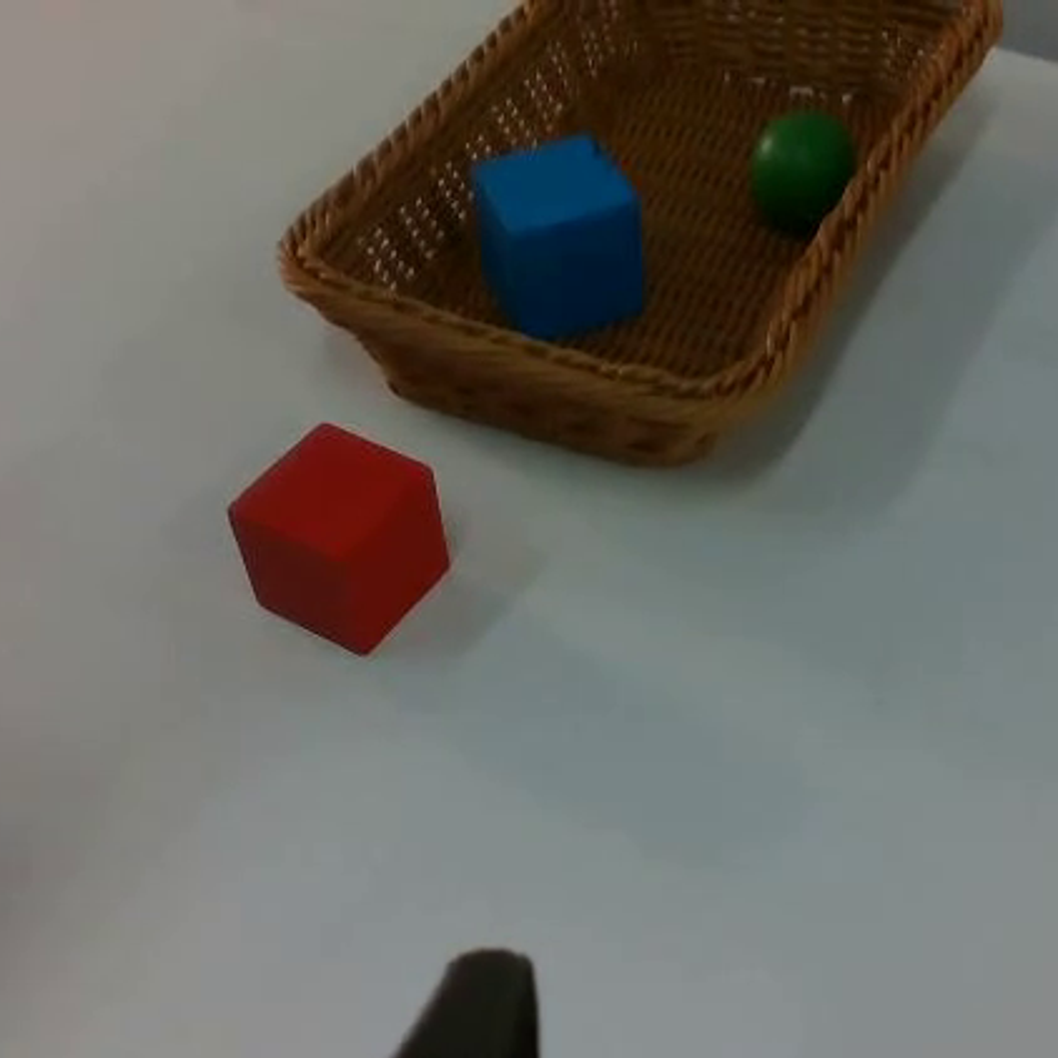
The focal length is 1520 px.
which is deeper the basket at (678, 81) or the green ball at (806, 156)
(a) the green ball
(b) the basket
b
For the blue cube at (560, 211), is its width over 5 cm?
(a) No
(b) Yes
b
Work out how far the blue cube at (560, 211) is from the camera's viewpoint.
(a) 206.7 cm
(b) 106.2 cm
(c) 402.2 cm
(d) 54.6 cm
d
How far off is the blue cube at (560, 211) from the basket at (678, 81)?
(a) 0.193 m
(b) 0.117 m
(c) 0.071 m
a
